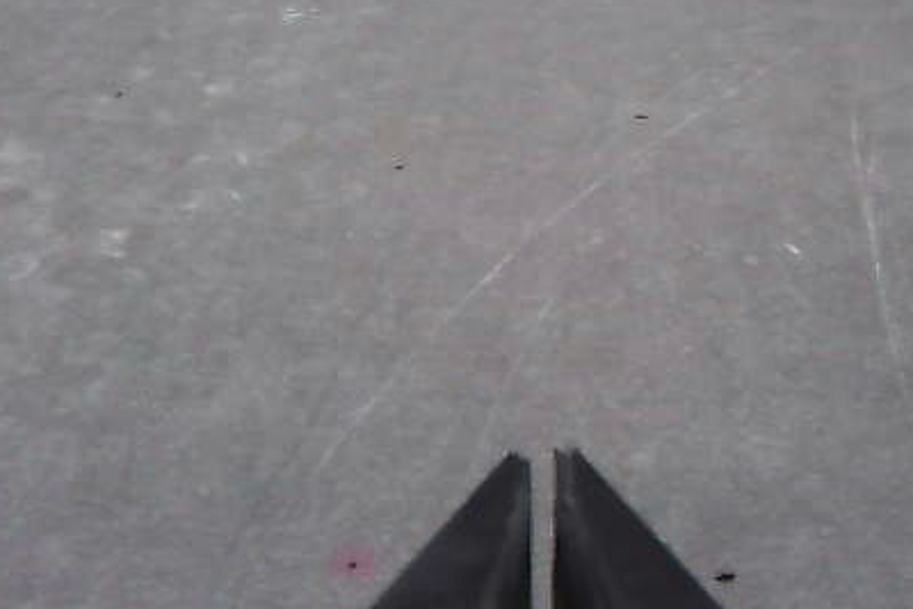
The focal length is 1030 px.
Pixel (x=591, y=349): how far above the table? 0.0 centimeters
